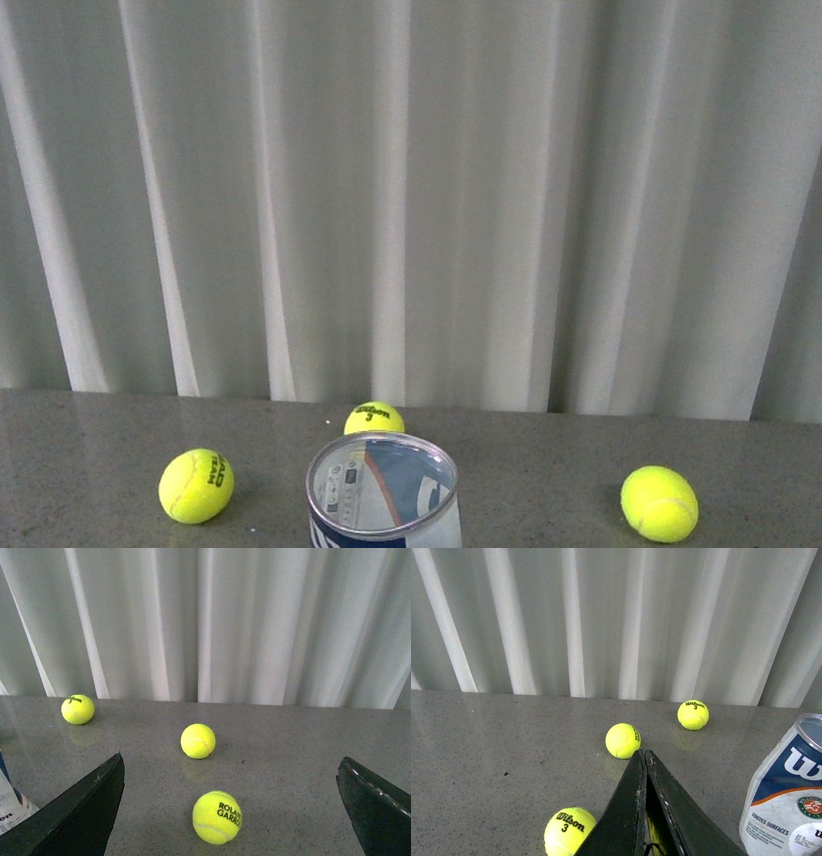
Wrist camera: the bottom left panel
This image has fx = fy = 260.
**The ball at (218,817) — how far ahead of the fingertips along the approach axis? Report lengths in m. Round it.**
0.14 m forward.

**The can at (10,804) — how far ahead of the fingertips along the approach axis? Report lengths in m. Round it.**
0.12 m forward.

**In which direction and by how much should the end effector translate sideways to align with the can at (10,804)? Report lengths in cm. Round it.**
24 cm to the left, more or less.

